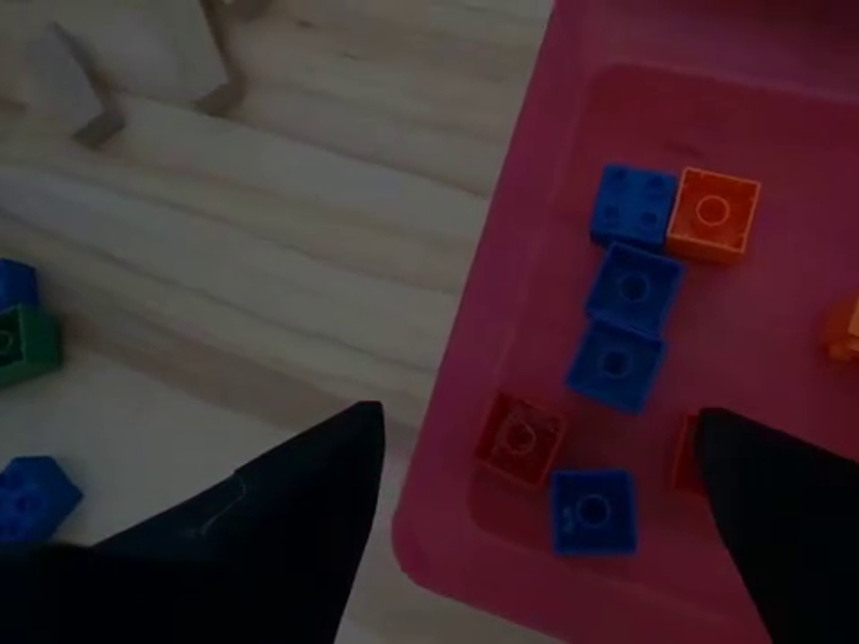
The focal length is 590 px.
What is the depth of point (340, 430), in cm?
9.1
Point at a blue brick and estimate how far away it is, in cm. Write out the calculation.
Pixel: (591, 494)
Edges: (594, 471), (594, 555)
Span in the image = 555 - 471 = 84 px
True span ≈ 3.2 cm
Depth = focal length · true span / span in the image = 590 · 3.2 / 84 = 22.5 cm
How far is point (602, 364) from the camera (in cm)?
24.1
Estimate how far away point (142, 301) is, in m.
0.312
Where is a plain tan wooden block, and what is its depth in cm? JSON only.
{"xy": [76, 101], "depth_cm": 32.7}
